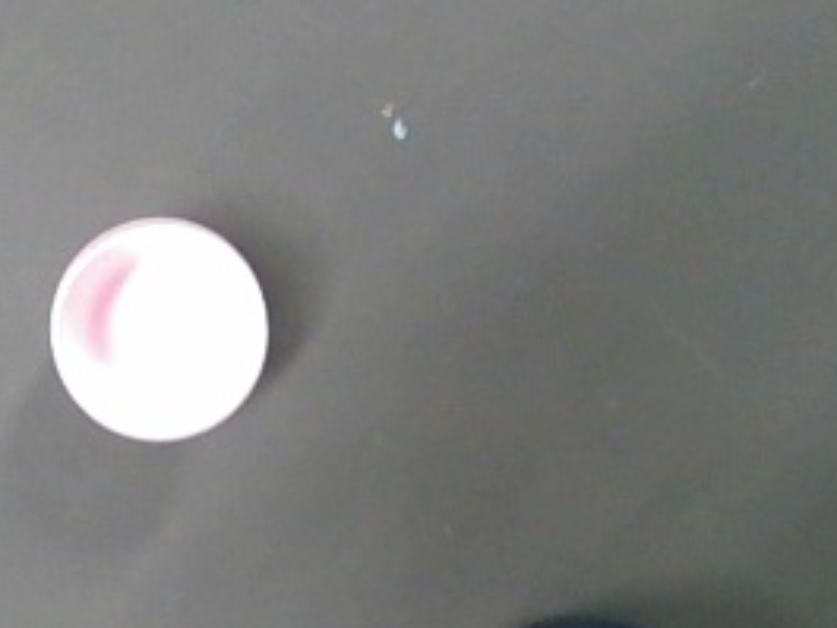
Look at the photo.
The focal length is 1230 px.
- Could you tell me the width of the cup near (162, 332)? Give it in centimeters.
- about 8.7 cm
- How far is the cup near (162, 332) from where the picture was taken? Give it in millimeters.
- about 483 mm
